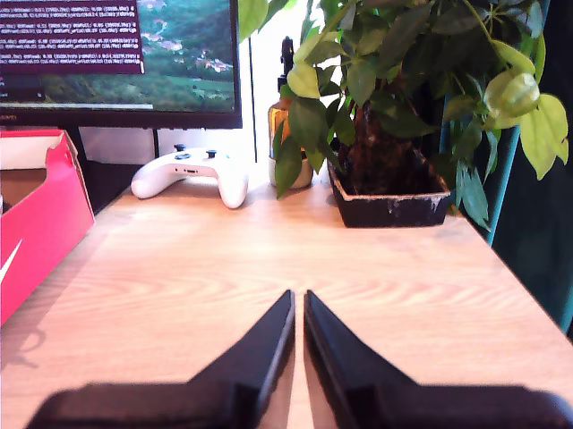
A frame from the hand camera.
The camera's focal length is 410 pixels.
Does the white game controller at pixel column 192, row 172 lie beyond 80 cm of the camera? Reply YES or NO. NO
Does the black tray at pixel column 389, row 201 lie beyond 20 cm of the camera? Reply YES or NO. YES
Does the bare pale wooden bench at pixel column 269, row 267 lie beyond 20 cm of the camera? Reply YES or NO. YES
Does the spot at column 131, row 287 lie beyond 82 cm of the camera? Reply YES or NO. NO
Does the spot at column 25, row 127 lie beyond 100 cm of the camera? Reply YES or NO. NO
